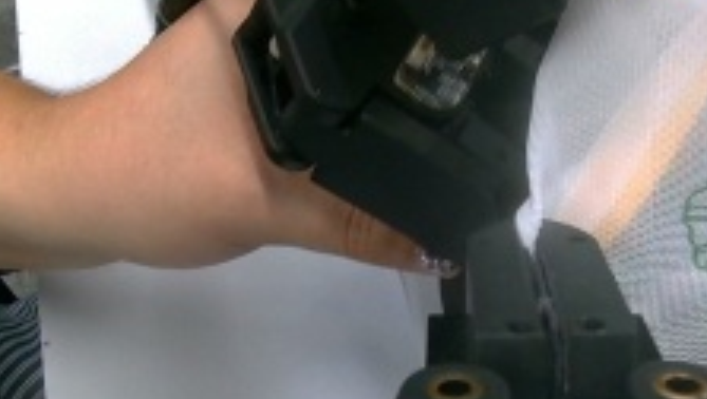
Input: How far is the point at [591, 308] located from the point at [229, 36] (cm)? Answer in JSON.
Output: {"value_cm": 11.9}
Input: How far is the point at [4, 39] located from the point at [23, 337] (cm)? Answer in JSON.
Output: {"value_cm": 140.0}
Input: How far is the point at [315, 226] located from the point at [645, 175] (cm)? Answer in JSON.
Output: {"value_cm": 7.9}
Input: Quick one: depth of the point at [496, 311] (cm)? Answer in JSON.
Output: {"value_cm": 8.3}
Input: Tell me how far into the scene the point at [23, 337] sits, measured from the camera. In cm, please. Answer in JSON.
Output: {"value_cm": 45.3}
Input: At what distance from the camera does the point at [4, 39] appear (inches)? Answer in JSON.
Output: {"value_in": 65.5}
